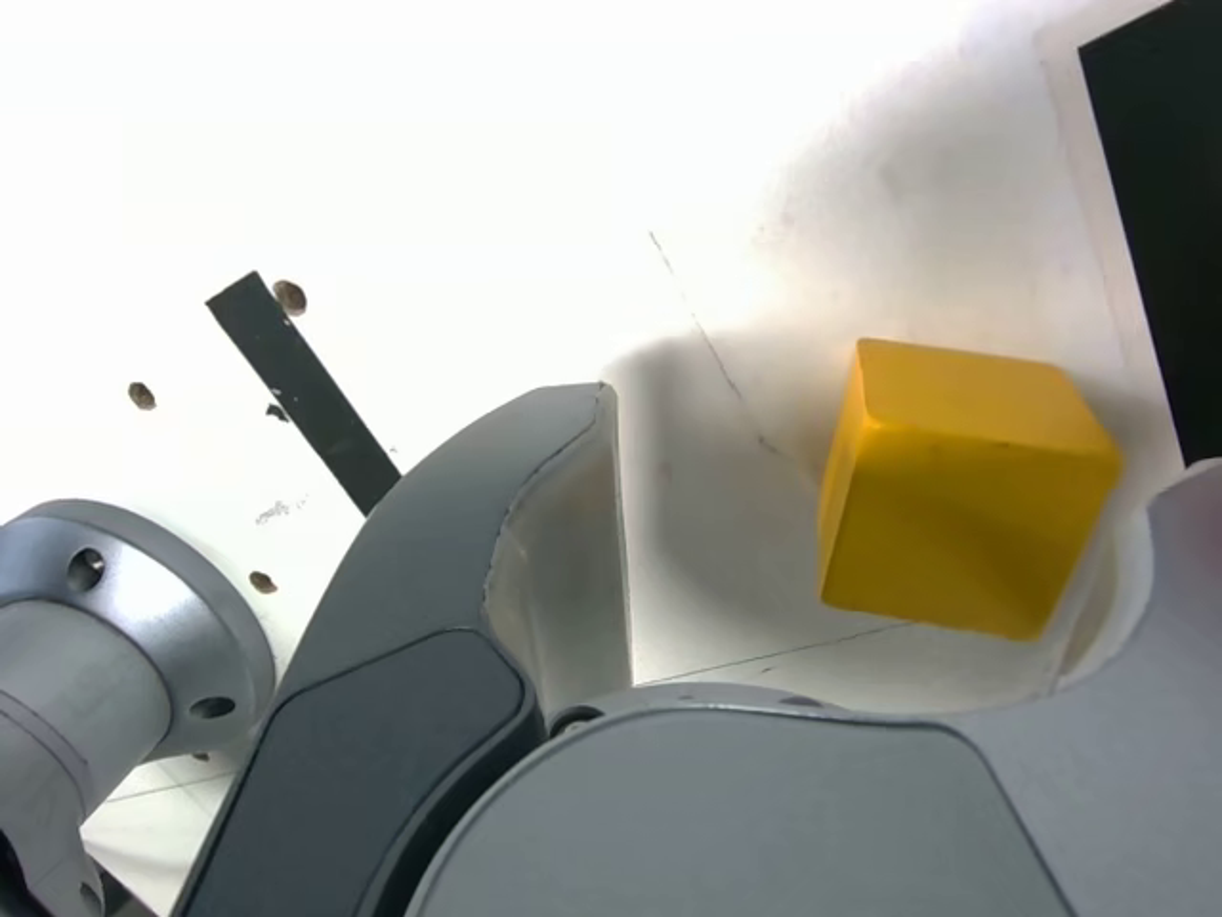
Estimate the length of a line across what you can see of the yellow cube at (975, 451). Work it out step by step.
Physical size ≈ 5.5 cm
Endpoints: (944, 628), (993, 355)
Size in pixels = √((993 - 944)² + (628 - 355)²) = 277 px
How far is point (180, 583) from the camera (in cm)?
23.2
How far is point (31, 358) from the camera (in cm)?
21.3
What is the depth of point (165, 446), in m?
0.218
